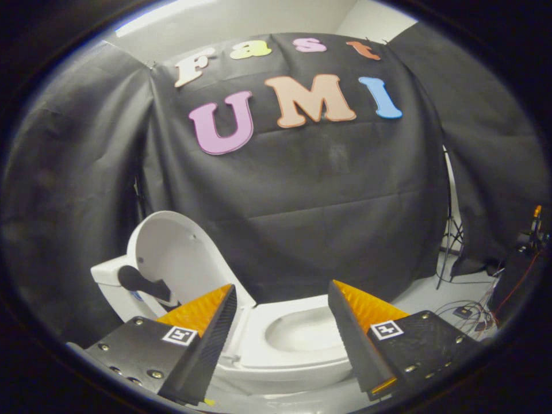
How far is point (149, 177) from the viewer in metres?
0.714

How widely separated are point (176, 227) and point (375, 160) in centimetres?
78.6

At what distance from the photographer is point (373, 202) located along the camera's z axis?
2.317ft

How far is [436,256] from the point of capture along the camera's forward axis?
2.641 feet

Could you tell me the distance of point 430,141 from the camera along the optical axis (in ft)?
2.160

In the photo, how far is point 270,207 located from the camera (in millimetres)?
757

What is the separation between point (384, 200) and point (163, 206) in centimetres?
95.6

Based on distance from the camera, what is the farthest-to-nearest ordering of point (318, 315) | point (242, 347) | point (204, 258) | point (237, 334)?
1. point (204, 258)
2. point (318, 315)
3. point (237, 334)
4. point (242, 347)

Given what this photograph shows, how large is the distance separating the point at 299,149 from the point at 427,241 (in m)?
0.838

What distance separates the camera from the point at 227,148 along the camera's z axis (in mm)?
756

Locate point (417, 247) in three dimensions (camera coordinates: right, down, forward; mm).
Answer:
(699, 222, 718)

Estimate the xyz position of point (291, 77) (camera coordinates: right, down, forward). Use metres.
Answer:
(0.063, -0.683, 0.663)

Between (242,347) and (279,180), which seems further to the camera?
(279,180)

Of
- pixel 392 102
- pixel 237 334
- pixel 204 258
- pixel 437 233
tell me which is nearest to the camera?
pixel 237 334

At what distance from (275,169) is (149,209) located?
59.4 centimetres

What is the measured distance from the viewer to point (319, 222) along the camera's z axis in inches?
29.07

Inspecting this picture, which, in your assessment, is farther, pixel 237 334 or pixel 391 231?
pixel 391 231

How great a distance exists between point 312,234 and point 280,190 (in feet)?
0.792

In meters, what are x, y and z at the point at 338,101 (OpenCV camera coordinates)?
(0.271, -0.538, 0.675)

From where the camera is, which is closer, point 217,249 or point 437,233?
point 217,249

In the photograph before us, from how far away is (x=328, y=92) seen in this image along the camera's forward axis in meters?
0.668

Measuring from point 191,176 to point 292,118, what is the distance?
0.528 meters

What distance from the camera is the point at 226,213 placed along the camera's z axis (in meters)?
0.778
